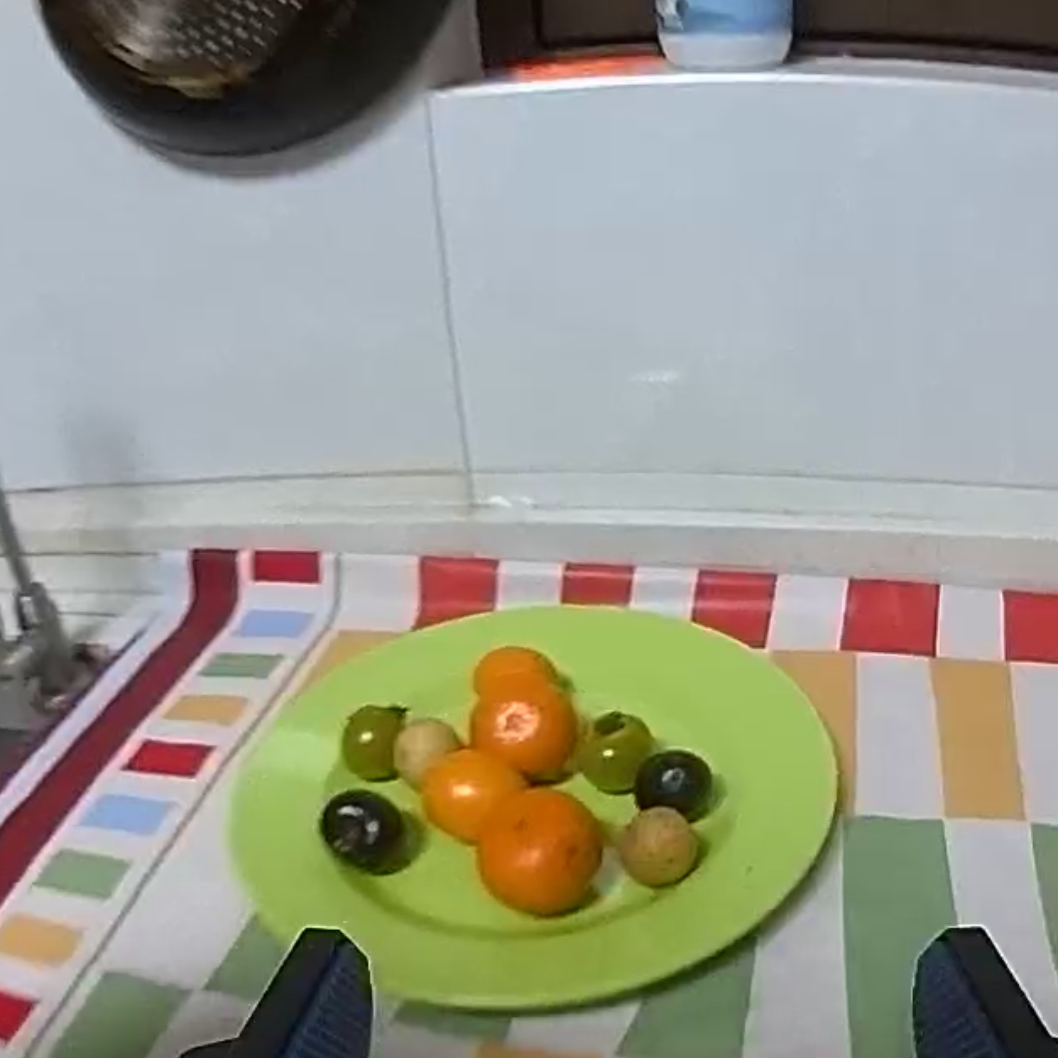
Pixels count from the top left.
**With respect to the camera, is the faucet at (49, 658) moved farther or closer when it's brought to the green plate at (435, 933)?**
closer

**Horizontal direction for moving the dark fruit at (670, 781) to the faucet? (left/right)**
left

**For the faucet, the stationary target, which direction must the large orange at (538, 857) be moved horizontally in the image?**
left

